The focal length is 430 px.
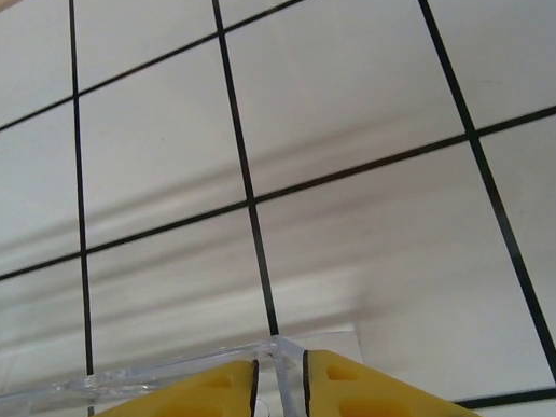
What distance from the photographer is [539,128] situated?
16.9 cm

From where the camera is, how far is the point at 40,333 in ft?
0.730

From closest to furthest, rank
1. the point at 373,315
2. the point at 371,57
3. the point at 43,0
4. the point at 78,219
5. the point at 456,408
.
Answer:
1. the point at 456,408
2. the point at 373,315
3. the point at 371,57
4. the point at 78,219
5. the point at 43,0

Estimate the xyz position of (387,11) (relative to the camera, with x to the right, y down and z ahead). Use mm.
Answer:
(52, -93, 204)

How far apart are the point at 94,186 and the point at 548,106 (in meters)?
0.222

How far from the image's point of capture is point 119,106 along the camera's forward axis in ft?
0.802

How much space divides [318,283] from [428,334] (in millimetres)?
48

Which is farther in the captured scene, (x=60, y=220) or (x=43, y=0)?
(x=43, y=0)

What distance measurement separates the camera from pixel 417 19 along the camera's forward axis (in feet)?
0.649

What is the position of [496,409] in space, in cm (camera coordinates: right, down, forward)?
(7.8, 7.2, 14.9)

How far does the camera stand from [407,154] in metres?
0.184

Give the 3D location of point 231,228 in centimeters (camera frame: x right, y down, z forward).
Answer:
(-2.2, 1.0, 20.1)

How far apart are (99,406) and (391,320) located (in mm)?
153

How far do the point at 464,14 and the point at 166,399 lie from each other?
19.7cm

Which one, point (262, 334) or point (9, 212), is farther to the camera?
point (9, 212)

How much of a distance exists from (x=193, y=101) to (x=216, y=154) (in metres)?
0.035

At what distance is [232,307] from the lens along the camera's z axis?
0.627 feet

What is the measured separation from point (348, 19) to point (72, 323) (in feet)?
0.681

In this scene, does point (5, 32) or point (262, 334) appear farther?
point (5, 32)

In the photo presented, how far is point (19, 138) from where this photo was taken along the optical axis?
0.266 metres

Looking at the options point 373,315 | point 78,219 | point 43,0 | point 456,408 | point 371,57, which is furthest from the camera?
point 43,0

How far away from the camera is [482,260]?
16.3cm

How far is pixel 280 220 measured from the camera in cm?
19.4
